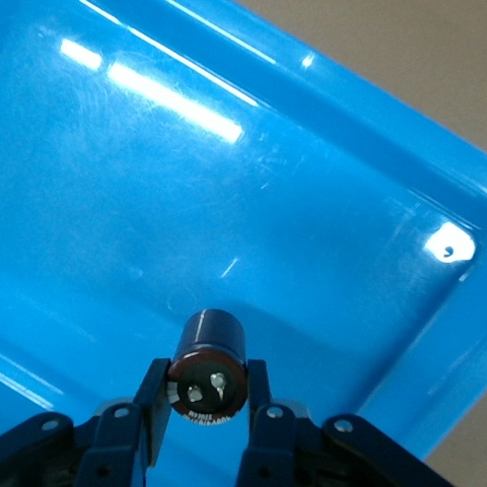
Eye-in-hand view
The capacitor located at 209,355 measures 29 millimeters across.
